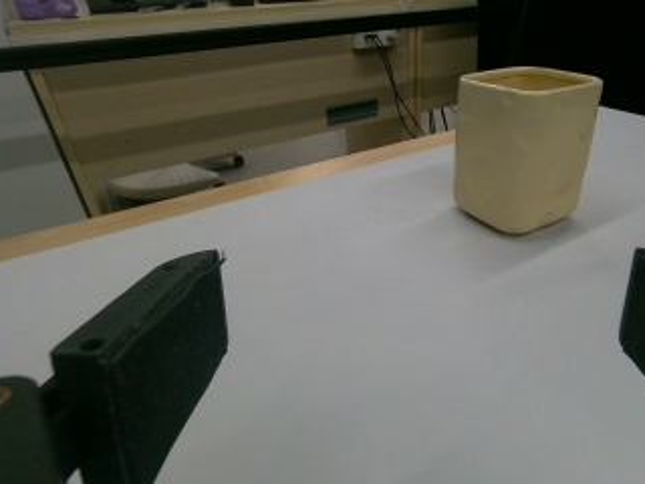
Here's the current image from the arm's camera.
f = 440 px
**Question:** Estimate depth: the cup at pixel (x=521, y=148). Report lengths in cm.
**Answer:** Looking through the camera, the cup at pixel (x=521, y=148) is about 30 centimeters away.

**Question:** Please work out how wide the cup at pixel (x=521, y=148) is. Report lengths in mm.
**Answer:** To fit around the cup at pixel (x=521, y=148), the fingers should spread 100 millimeters.

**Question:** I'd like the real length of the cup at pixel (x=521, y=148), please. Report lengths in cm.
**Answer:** The estimated length of the cup at pixel (x=521, y=148) is 14 centimeters.

